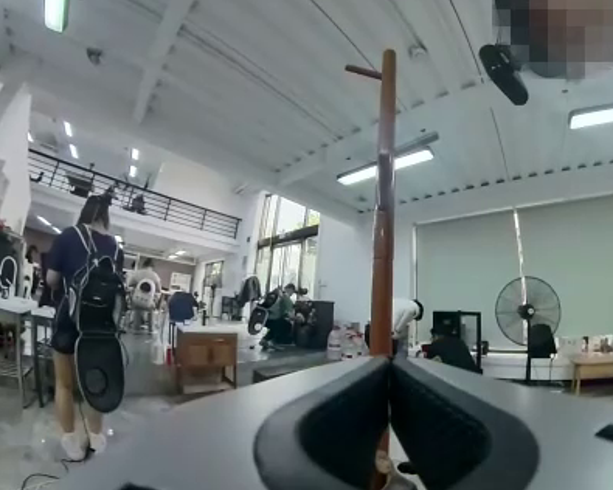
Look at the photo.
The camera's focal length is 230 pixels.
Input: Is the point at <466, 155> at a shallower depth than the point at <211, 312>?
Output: yep
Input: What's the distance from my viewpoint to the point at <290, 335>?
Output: 4.19 m
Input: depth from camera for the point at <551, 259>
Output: 2.02 m
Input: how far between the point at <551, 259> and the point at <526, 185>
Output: 1.16 m
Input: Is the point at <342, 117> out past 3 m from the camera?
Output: nope
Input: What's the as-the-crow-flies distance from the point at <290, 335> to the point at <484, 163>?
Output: 4.14 m
